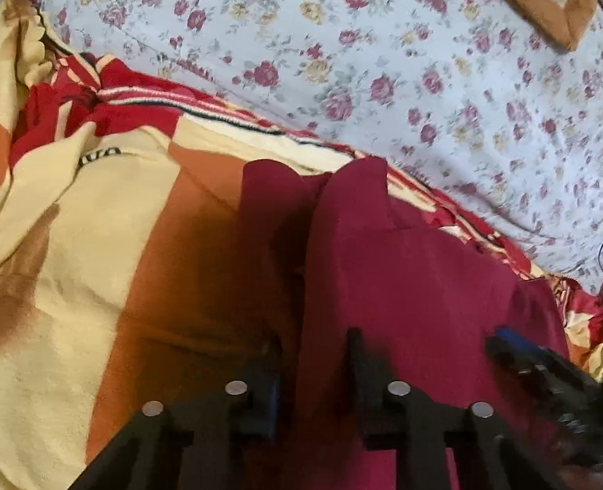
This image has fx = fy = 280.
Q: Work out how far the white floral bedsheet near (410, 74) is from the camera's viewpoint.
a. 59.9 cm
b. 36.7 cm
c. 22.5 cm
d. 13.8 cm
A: c
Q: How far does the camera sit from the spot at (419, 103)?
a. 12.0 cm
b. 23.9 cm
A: b
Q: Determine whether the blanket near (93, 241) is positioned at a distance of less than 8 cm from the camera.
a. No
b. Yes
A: a
